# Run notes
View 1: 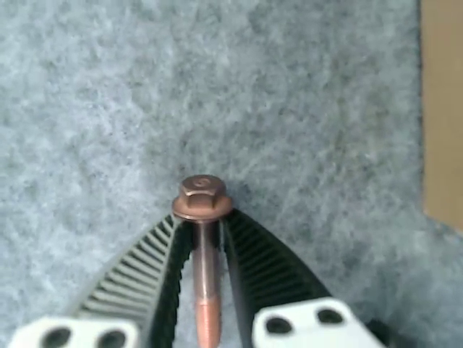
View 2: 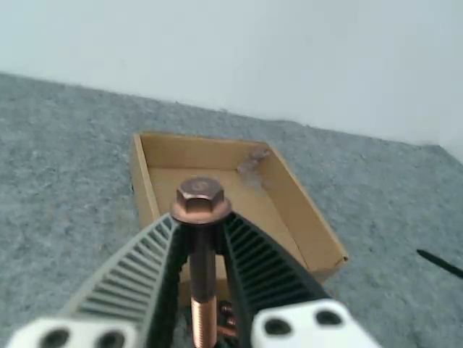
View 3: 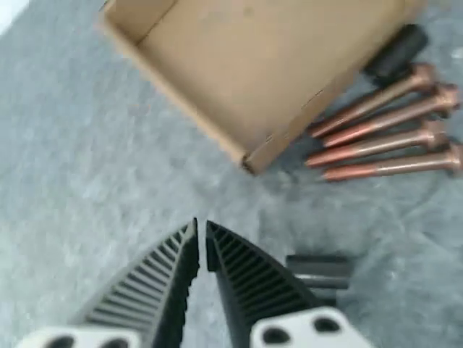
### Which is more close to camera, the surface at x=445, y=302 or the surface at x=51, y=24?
The surface at x=445, y=302

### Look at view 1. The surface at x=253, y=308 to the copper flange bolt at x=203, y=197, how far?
1.6 inches

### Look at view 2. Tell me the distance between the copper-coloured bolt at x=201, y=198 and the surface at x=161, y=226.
0.7 inches

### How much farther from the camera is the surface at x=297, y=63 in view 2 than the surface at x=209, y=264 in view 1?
17.2 inches

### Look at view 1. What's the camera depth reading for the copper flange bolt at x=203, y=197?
4.3 inches

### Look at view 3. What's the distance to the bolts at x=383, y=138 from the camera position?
7.5 inches

